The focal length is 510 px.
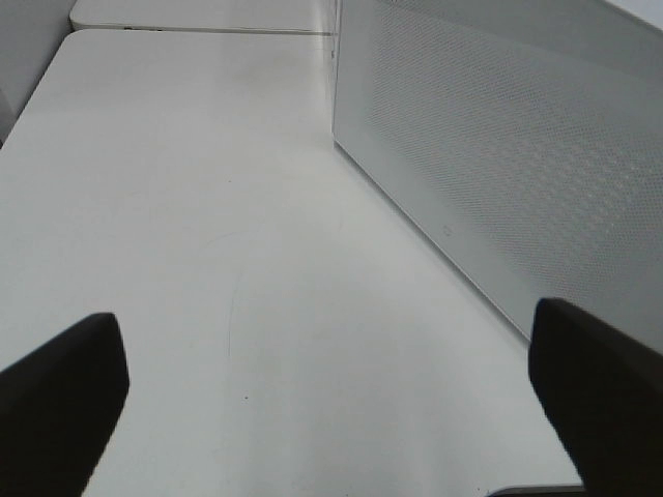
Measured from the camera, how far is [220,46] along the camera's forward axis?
676mm

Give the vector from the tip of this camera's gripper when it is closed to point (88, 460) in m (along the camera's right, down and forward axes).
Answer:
(-0.049, 0.016, -0.016)

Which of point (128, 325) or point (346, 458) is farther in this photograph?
point (128, 325)

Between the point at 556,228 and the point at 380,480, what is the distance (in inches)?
7.81

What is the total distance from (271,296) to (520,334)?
7.91 inches

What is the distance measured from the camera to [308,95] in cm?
61.0

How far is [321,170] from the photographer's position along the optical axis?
1.723 feet

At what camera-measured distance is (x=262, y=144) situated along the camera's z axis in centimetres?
54.9

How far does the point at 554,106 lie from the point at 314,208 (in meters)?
0.24

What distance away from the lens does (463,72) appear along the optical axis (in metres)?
0.35

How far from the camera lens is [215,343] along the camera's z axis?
39.2cm

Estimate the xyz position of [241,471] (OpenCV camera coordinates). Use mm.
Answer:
(-56, 158, 332)

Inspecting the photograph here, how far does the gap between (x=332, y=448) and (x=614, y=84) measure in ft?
0.90

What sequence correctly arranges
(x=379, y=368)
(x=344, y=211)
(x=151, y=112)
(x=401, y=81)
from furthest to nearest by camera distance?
1. (x=151, y=112)
2. (x=344, y=211)
3. (x=401, y=81)
4. (x=379, y=368)

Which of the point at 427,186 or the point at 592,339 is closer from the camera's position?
the point at 592,339

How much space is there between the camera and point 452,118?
14.93 inches

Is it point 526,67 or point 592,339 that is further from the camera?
point 526,67

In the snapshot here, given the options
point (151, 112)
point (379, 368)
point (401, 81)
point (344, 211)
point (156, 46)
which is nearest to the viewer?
point (379, 368)

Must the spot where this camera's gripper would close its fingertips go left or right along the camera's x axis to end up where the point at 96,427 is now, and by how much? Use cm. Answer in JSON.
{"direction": "left", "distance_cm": 4.8}

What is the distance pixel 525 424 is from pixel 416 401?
76 millimetres

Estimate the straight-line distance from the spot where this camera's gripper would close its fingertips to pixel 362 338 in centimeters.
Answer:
28.5

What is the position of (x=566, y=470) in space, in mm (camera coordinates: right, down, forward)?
(156, 162, 341)

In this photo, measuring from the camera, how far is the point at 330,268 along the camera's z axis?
0.44 meters

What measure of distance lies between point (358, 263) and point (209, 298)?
13.0cm

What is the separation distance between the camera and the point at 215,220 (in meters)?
0.47

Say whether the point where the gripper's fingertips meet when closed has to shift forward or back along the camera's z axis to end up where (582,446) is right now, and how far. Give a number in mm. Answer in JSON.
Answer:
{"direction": "back", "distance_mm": 18}

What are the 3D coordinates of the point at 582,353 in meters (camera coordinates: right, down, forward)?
(0.049, 0.025, 0.101)
